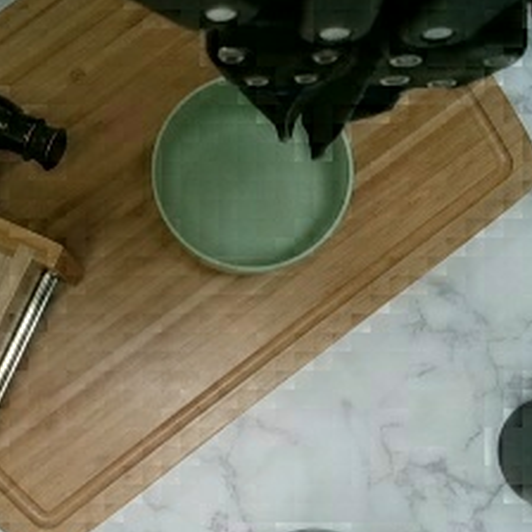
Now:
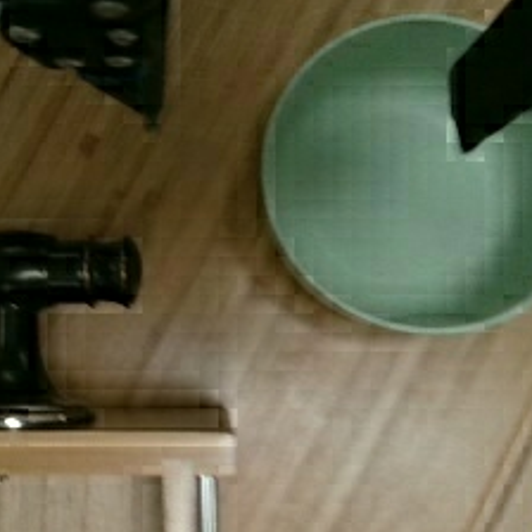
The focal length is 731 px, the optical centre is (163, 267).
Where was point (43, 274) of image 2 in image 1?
[4, 126]
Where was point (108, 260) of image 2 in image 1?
[43, 134]
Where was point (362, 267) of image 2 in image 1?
[206, 225]
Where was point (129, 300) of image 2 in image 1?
[49, 166]
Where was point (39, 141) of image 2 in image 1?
[46, 57]
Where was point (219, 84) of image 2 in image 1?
[174, 74]
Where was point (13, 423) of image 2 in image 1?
out of view
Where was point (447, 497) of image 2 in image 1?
[190, 383]
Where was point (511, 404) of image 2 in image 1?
[255, 346]
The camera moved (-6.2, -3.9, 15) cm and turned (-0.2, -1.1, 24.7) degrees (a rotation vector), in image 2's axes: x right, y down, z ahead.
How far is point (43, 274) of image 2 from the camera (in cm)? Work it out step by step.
Same point in image 1: (4, 126)
Lens distortion: small
Corrected for the turn = (4, 126) rotated by (0.2, 1.1, -24.7) degrees = (-26, 200)
Parallax in y = 200 - 274 = -74 px
Pixels from centre = 200 - 267 = -67 px
Depth = (focal length × move down - pixels from centre × move ahead) / parallax = (731 × (-3.9) - (-67) × 15) / (-74) = (-2850.9 - (-1005)) / (-74) = -1845.9 / (-74) = 24.9 cm
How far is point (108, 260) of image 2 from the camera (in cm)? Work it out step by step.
Same point in image 1: (43, 134)
Lens distortion: small
Corrected for the turn = (43, 134) rotated by (0.2, 1.1, -24.7) degrees = (12, 191)
Parallax in x = 12 - 108 = -96 px
Pixels from centre = 12 - 163 = -151 px
Depth = (focal length × move right - pixels from centre × move ahead) / parallax = (731 × (-6.2) - (-151) × 15) / (-96) = (-4532.2 - (-2265)) / (-96) = -2267.2 / (-96) = 23.6 cm
